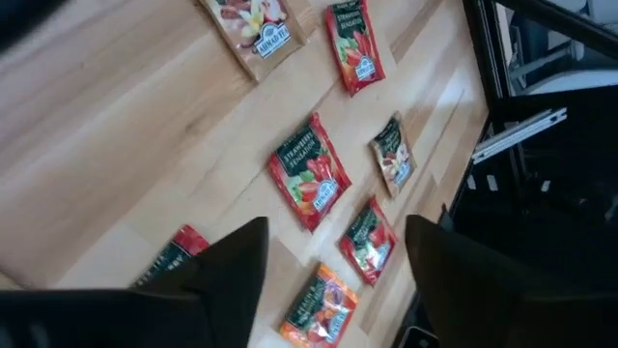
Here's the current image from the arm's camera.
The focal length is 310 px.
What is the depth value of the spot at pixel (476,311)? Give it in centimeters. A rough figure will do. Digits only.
7
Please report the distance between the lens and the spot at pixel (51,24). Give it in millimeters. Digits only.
137
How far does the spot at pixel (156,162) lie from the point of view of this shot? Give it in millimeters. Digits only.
171
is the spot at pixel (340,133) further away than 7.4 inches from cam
yes
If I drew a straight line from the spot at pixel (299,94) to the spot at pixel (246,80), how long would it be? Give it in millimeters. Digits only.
49
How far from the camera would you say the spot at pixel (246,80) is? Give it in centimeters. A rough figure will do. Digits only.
21
